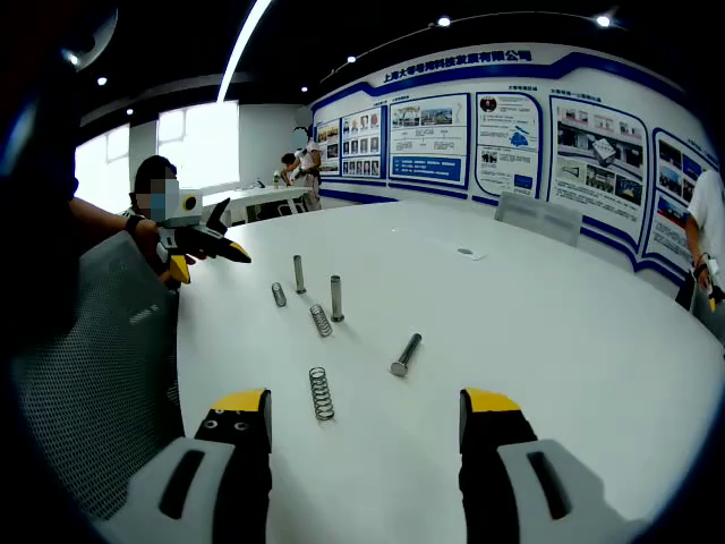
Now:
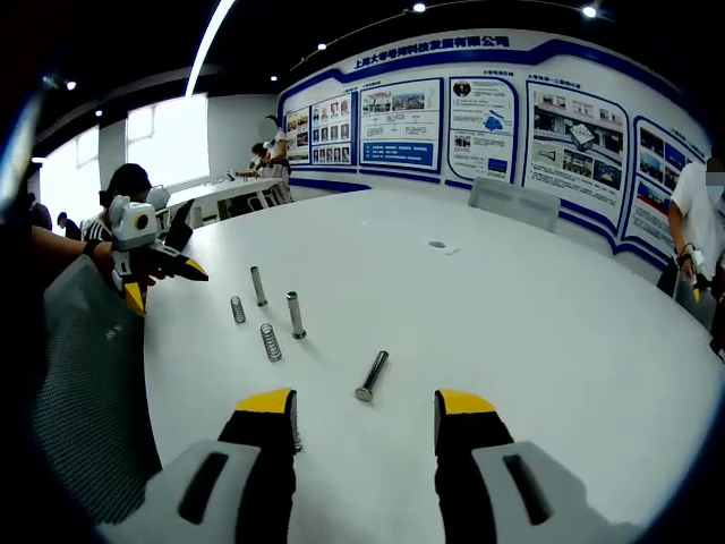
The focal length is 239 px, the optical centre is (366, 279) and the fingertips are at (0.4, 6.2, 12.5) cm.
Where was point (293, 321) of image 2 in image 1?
[333, 305]
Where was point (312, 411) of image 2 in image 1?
[347, 384]
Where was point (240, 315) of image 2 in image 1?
[282, 299]
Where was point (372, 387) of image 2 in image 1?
[407, 362]
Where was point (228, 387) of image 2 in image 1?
[265, 361]
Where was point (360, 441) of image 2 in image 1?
[393, 411]
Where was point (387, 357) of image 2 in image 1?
[420, 339]
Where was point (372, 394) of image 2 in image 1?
[407, 369]
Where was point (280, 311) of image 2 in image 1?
[316, 299]
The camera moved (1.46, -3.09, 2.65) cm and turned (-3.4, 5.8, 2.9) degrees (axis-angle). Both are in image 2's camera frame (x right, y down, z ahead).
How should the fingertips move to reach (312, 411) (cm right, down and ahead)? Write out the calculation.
Same point in image 1: (347, 384)
Lens distortion: too large to triangulate
Depth by eye ≈ 18.5 cm
Right of the camera ≈ -4.9 cm
Down from the camera ≈ 11.7 cm
Offset = (right, down, depth) − fingertips = (-4.9, 11.7, 18.5) − (0.4, 6.2, 12.5) = (-5.3, 5.5, 6.0) cm
Between the fingers? no
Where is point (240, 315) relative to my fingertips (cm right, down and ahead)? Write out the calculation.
Same point in image 1: (282, 299)
Lens distortion: too large to triangulate
Depth by eye ≈ 28.6 cm
Right of the camera ≈ -16.9 cm
Down from the camera ≈ 4.8 cm
Offset = (right, down, depth) − fingertips = (-16.9, 4.8, 28.6) − (0.4, 6.2, 12.5) = (-17.3, -1.4, 16.1) cm
Between the fingers? no
